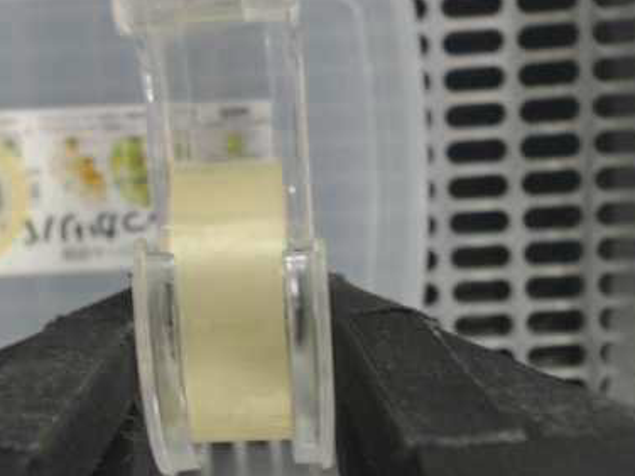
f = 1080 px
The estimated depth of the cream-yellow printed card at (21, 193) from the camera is 33 cm.
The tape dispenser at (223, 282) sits 14 cm from the camera.
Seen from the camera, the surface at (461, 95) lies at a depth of 43 cm.
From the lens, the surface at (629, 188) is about 43 cm away.
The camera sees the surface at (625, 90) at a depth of 43 cm.
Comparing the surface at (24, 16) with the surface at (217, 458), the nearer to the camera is the surface at (24, 16).
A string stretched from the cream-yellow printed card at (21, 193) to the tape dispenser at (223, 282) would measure 21 cm.
